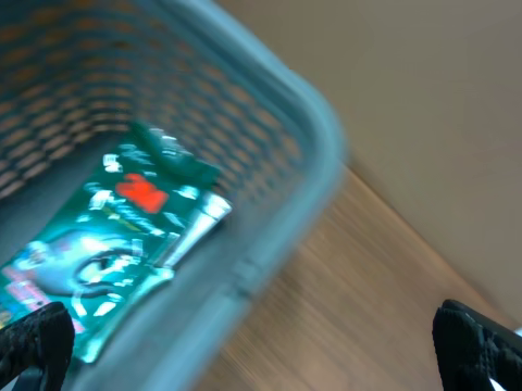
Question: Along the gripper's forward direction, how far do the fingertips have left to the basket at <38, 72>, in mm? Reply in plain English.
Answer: Roughly 275 millimetres.

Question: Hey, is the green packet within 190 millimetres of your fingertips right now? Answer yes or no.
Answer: No

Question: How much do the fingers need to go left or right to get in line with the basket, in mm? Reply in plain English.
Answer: I'd say 203 millimetres to the left.

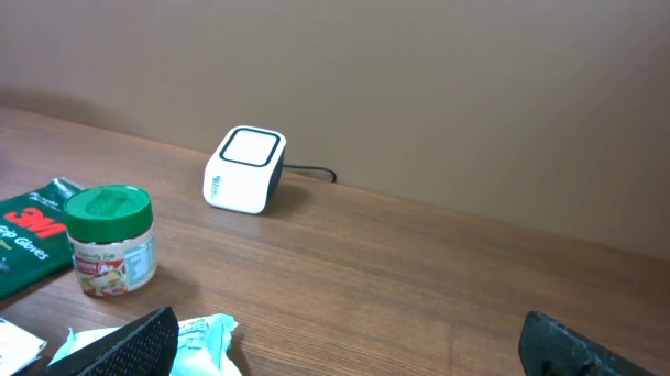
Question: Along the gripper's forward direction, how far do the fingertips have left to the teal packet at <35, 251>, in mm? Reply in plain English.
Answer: Roughly 209 millimetres.

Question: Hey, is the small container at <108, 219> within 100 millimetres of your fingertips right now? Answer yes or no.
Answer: No

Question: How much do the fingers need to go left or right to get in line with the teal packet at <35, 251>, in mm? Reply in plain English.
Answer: I'd say 298 millimetres to the left.

